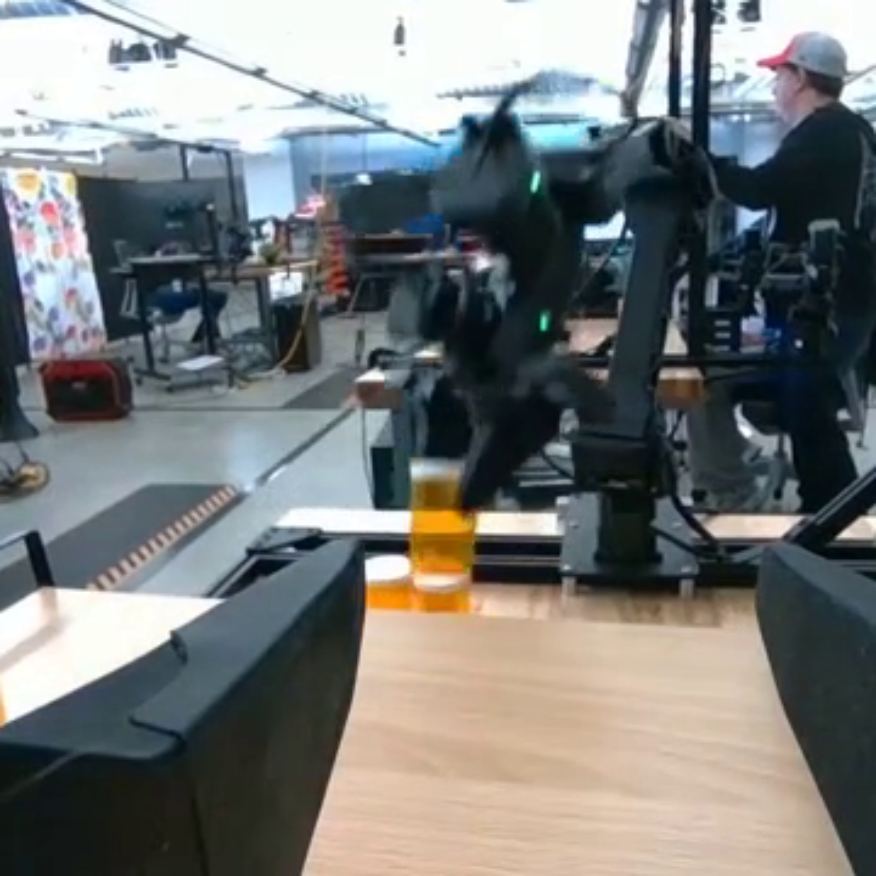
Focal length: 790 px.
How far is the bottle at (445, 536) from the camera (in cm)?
60.2
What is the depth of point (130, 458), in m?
3.95
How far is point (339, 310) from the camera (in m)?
5.26
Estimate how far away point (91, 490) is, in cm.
350.7
